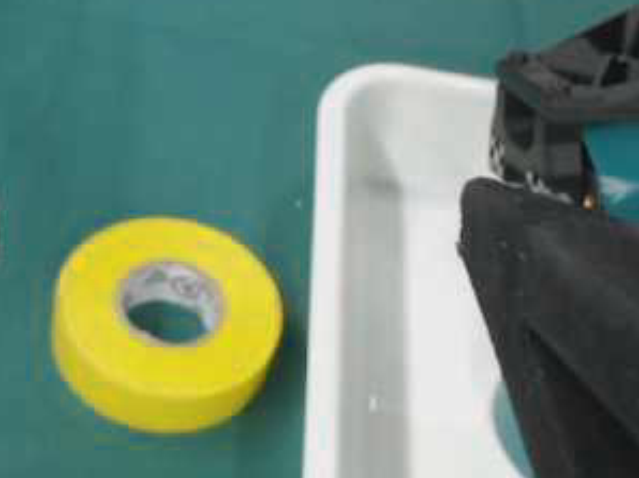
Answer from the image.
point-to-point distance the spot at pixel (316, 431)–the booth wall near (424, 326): No booth wall in this image
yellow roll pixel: (164, 318)
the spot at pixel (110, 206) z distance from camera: 48.6 cm
